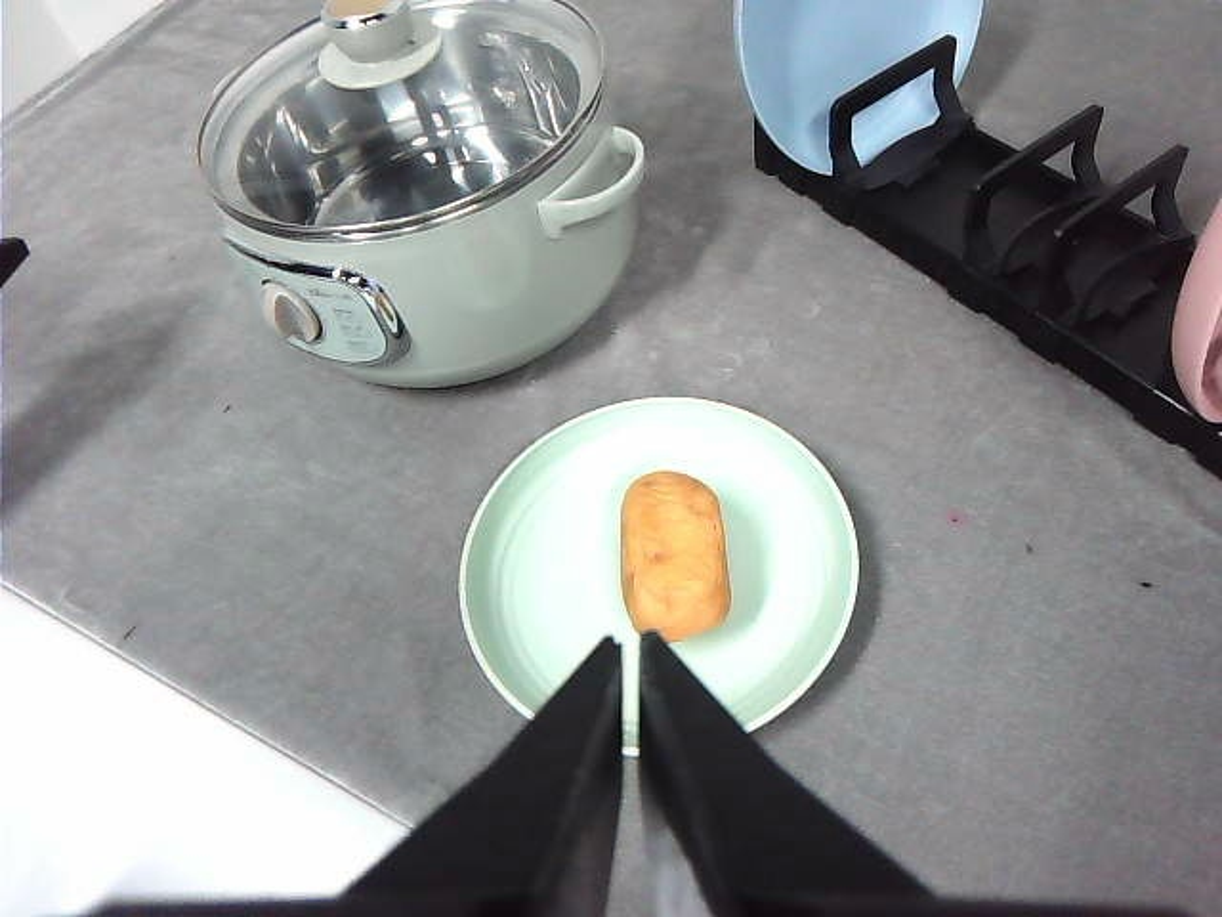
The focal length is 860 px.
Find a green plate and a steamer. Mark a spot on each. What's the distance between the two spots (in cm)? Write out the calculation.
Green plate: at (545, 575), depth ≈ 45.4 cm
Steamer: at (430, 213), depth ≈ 43.3 cm
Difference in the image plane ≈ 19.3 cm
Depth difference = 45.4 - 43.3 = 2.1 cm
Distance = √(difference in the image plane² + depth difference²) = √(19.3² + 2.1²) = 19.4 cm
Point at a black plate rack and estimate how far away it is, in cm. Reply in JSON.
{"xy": [1070, 268], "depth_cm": 51.1}
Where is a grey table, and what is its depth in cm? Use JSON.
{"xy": [231, 480], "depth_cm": 52.9}
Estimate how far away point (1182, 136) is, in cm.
59.0
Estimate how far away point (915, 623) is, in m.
0.420
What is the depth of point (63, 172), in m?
0.756
